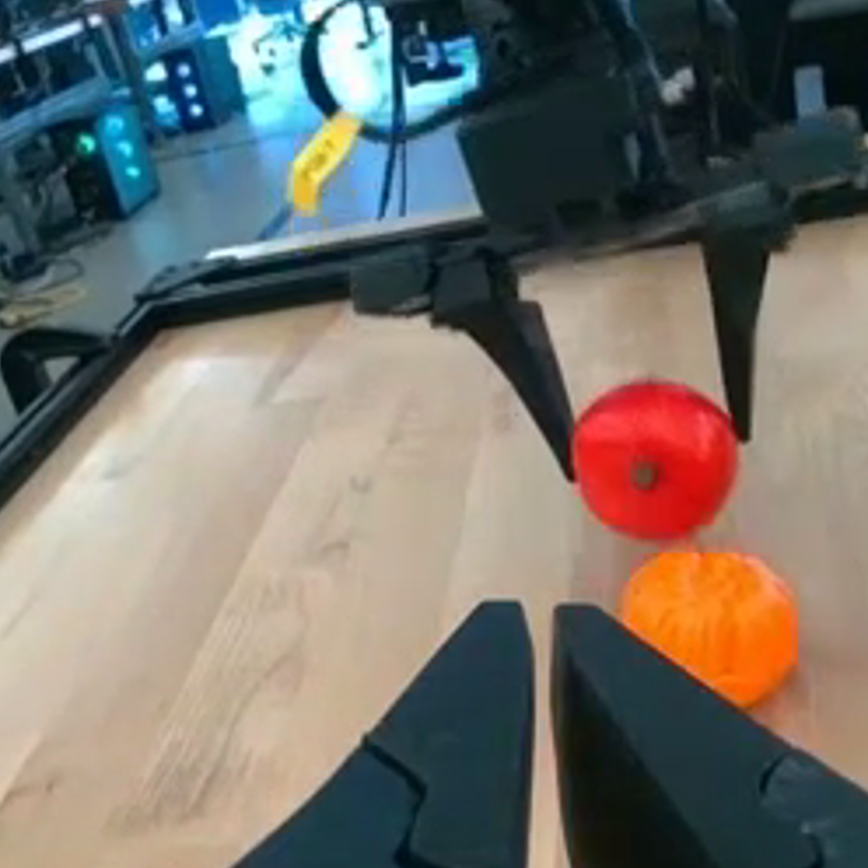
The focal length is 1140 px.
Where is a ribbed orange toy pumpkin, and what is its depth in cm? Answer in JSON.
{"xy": [708, 610], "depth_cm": 32.9}
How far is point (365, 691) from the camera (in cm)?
39.3
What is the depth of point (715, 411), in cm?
38.7
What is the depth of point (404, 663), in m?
0.40
